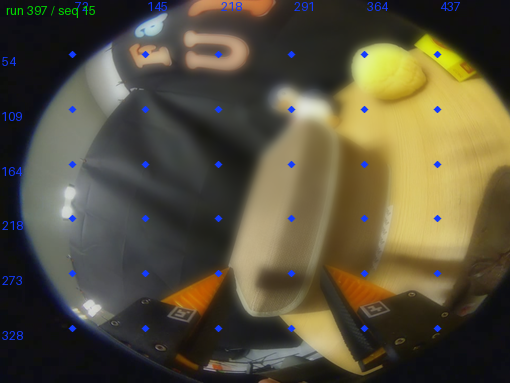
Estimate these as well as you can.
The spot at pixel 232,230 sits 88 cm from the camera.
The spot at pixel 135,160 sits 88 cm from the camera.
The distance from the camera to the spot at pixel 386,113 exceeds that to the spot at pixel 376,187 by 4 cm.
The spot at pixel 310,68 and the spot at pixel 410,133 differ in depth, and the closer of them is the spot at pixel 410,133.
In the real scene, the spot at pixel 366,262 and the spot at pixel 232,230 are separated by 75 cm, point to point.
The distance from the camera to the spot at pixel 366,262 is 19 cm.
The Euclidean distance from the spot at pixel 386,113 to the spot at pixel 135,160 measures 119 cm.
